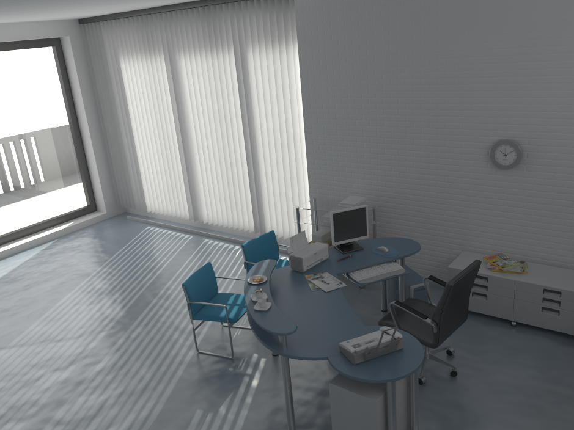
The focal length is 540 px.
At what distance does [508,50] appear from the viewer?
15.6 ft

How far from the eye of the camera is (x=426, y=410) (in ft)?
13.3

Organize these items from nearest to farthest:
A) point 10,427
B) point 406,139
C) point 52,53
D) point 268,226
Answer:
point 10,427, point 406,139, point 268,226, point 52,53

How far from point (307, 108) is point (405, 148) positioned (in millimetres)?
1269

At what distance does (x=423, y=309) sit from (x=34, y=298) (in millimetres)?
4605

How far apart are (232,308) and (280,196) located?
228cm

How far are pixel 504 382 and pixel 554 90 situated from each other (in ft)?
8.06

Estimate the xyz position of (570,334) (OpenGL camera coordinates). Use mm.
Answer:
(2456, -1036, -4726)

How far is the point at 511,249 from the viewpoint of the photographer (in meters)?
5.29

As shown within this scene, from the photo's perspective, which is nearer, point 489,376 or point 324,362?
point 489,376

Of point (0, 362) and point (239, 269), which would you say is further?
point (239, 269)

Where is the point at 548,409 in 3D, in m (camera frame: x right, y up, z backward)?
(1.90, -1.42, -3.96)

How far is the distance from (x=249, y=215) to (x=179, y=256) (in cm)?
111

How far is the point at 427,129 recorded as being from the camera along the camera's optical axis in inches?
214

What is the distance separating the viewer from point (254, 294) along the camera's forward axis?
13.4ft

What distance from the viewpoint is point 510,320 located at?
16.8 ft

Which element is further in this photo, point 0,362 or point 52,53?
point 52,53

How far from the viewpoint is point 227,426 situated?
13.3 feet

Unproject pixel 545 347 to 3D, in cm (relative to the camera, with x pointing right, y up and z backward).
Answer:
(222, -114, -467)

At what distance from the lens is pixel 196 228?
8350 millimetres

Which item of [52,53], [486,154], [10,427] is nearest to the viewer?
[10,427]

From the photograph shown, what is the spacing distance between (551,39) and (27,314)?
234 inches

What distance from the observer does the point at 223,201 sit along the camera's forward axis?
771 cm
